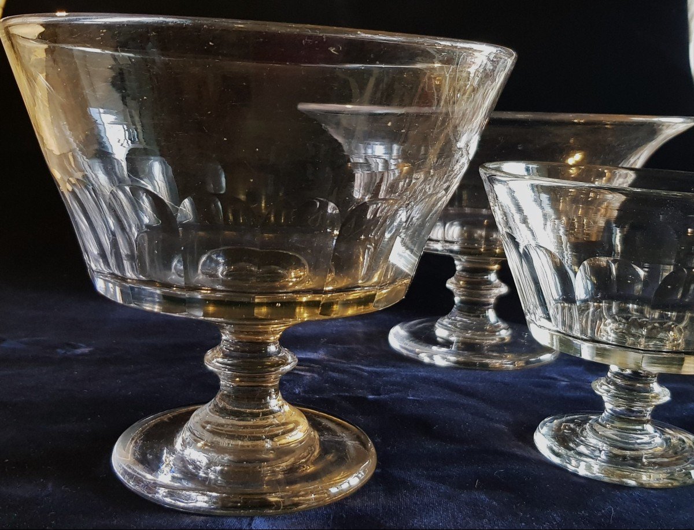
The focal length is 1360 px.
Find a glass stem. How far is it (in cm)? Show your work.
Location: (248, 407)
Edges: (244, 464), (255, 326)
Size in the image = sqrt((255 - 244)^2 + (464 - 326)^2) = 138 px
True size: about 6.1 cm
Depth = focal length * true size / size in the image = 1360 * 6.1 / 138 = 60.1 cm
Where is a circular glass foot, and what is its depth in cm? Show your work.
Location: (242, 478)
Edges: (113, 468), (371, 472)
Size in the image = sqrt((371 - 113)^2 + (472 - 468)^2) = 258 px
True size: about 11.1 cm
Depth = focal length * true size / size in the image = 1360 * 11.1 / 258 = 58.5 cm
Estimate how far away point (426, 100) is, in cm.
53.6
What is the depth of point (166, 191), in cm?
53.8
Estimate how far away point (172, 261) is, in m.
0.551
